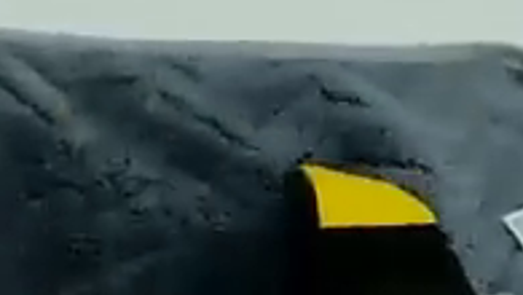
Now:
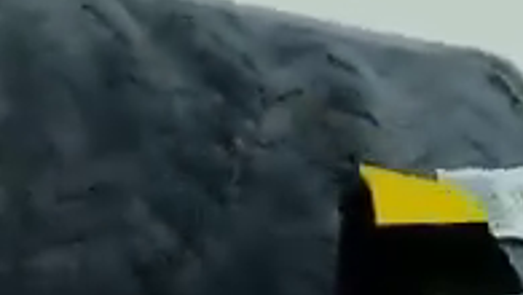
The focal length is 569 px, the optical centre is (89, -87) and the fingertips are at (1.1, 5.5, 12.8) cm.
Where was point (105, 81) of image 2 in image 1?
[25, 179]
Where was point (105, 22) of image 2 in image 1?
[20, 98]
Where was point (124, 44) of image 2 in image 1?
[48, 125]
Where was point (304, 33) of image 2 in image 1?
[275, 66]
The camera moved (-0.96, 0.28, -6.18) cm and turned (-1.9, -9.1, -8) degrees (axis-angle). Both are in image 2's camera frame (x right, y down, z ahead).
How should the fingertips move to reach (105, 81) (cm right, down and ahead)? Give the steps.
Same point in image 1: (25, 179)
Lens distortion: too large to triangulate
Estimated depth ≈ 18.3 cm
Right of the camera ≈ 0.5 cm
Down from the camera ≈ 5.6 cm
From the fingertips = (right, down, depth) - fingertips = (0.5, 5.6, 18.3) - (1.1, 5.5, 12.8) = (-0.6, 0.1, 5.5) cm
Between the fingers? no
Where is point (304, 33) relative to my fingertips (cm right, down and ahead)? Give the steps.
Same point in image 1: (275, 66)
Lens distortion: too large to triangulate
Estimated depth ≈ 21.0 cm
Right of the camera ≈ 8.5 cm
Down from the camera ≈ 4.7 cm
From the fingertips = (right, down, depth) - fingertips = (8.5, 4.7, 21.0) - (1.1, 5.5, 12.8) = (7.4, -0.8, 8.2) cm
Between the fingers? no
